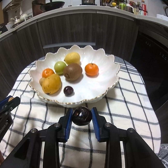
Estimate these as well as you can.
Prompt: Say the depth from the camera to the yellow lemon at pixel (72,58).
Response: 28.5 centimetres

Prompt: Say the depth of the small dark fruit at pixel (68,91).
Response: 21.1 centimetres

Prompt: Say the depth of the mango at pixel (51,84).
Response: 19.6 centimetres

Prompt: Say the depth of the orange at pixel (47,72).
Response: 23.8 centimetres

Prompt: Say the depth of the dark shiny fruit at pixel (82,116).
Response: 10.2 centimetres

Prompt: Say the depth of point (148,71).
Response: 44.9 centimetres

